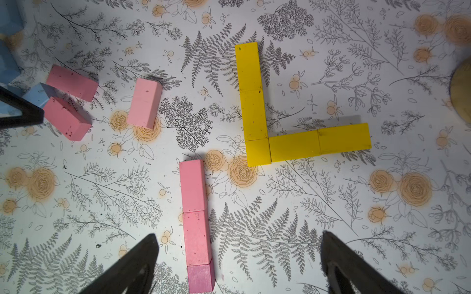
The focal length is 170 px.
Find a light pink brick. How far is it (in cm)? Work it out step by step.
Location: (145, 102)
Opposite edges: (139, 126), (151, 80)
Span in pixels = √((151 - 139)² + (126 - 80)²) = 48 px
Physical span ≈ 6.2 cm
Distance from the camera = focal length · physical span / span in pixels = 170 · 6.2 / 48 = 22.0 cm
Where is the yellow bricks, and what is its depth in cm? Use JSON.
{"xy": [252, 102], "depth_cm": 21.4}
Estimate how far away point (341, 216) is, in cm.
21.1
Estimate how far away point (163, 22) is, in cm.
24.7
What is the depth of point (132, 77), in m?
0.245
